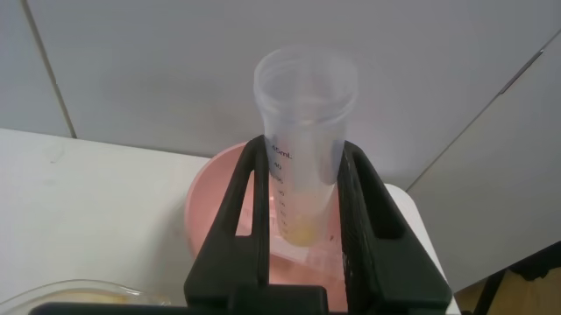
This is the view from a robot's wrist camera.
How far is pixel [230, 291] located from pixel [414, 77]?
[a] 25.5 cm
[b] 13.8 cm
[a]

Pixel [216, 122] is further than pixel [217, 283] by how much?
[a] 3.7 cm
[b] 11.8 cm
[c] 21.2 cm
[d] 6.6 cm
[c]

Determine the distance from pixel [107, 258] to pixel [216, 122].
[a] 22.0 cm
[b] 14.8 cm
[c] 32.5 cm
[b]

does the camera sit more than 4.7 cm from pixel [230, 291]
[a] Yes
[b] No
[a]

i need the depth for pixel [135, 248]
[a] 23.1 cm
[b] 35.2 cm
[a]

